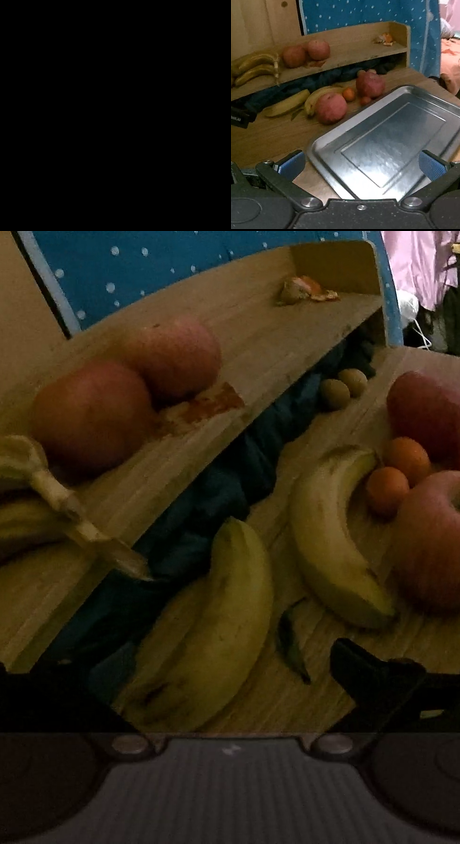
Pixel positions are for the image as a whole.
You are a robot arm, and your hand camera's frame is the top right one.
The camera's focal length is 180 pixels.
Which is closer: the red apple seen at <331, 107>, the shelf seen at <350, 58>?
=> red apple
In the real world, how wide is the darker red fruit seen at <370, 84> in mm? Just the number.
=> 69
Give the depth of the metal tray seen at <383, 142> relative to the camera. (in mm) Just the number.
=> 312
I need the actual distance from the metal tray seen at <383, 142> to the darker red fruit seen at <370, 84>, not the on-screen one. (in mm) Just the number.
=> 141
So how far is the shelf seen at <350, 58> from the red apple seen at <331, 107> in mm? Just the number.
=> 191
